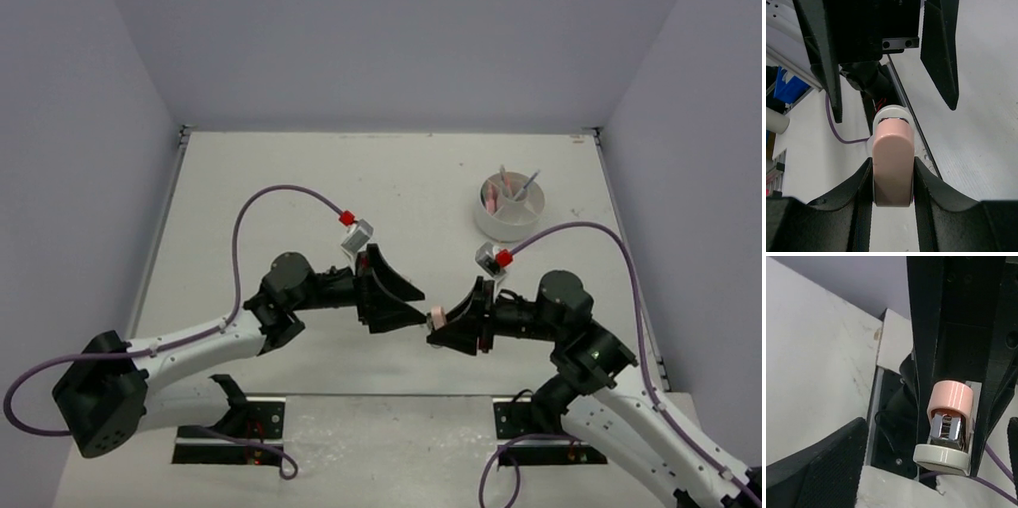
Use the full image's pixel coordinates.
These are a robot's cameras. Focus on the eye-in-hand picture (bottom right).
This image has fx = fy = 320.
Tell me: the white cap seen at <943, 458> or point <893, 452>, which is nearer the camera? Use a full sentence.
Of the white cap seen at <943, 458> and point <893, 452>, nearest the camera position is the white cap seen at <943, 458>.

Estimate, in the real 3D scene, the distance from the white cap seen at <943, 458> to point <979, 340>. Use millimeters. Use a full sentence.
Measured point to point, the white cap seen at <943, 458> and point <979, 340> are 70 mm apart.

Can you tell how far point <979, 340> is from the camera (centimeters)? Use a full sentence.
The distance between the lens and point <979, 340> is 18.2 cm.

